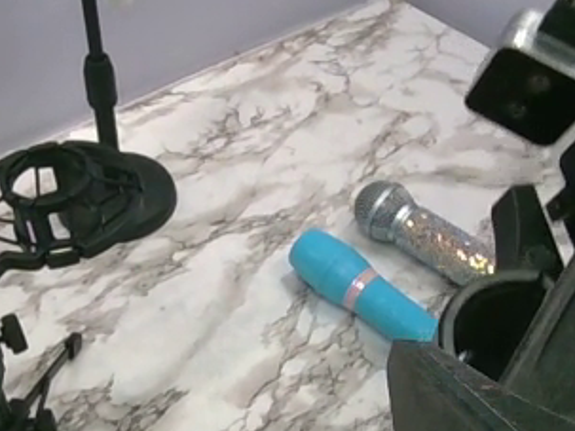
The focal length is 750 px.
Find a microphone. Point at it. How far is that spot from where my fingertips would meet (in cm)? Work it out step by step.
Where the fingertips would meet: at (199, 361), depth ≈ 14.9 cm
Microphone: at (388, 211), depth ≈ 62.0 cm
Ahead = object depth − fingertip depth = 62.0 − 14.9 = 47.1 cm
Right of the fingertips ≈ 13.7 cm
Down from the fingertips ≈ -6.5 cm
Straight-line distance = √(ahead² + right² + down²) = √(47.1² + 13.7² + (-6.5)²) = 49.5 cm
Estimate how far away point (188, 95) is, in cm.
79.9
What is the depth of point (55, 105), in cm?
74.5
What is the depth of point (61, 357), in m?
0.545
